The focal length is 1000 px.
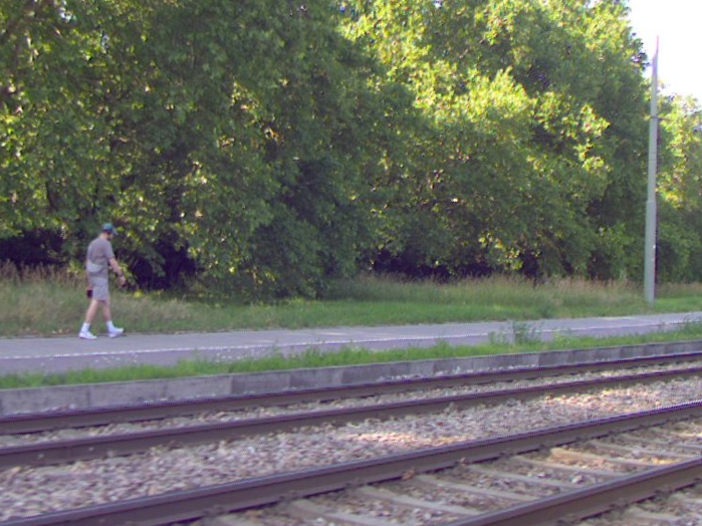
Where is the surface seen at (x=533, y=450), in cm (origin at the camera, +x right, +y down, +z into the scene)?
(149, 150, 857)

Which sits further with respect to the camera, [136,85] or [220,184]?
[220,184]

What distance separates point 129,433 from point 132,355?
4376 mm

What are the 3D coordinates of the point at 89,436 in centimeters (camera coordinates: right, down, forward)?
(-217, 139, 806)

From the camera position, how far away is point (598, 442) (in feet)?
29.5

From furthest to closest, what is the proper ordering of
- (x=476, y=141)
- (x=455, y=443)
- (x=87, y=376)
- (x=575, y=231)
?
1. (x=575, y=231)
2. (x=476, y=141)
3. (x=87, y=376)
4. (x=455, y=443)

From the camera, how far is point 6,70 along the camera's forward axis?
26.7 m

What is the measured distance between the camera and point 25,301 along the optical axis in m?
15.3

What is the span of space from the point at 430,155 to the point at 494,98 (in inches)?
192

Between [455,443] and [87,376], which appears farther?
[87,376]

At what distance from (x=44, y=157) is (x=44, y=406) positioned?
14.3m

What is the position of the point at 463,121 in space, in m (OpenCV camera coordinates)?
(5.49, -6.85, 51.76)

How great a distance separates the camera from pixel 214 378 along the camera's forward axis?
10.9m

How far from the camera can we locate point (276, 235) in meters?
29.3

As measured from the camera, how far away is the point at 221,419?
9.33 meters

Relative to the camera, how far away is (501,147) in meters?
52.9

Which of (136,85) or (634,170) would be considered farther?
(634,170)

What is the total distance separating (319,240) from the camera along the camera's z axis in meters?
35.7

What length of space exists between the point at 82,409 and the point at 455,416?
11.8ft

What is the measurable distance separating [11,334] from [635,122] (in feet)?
191

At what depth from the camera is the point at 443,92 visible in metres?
56.3

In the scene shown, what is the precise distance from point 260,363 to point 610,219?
190ft

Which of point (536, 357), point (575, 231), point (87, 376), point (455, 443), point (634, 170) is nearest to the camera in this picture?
point (455, 443)
